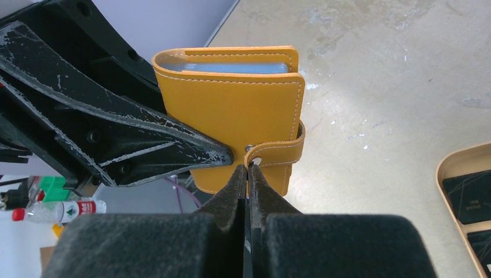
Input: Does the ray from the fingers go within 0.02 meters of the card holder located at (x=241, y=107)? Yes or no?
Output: no
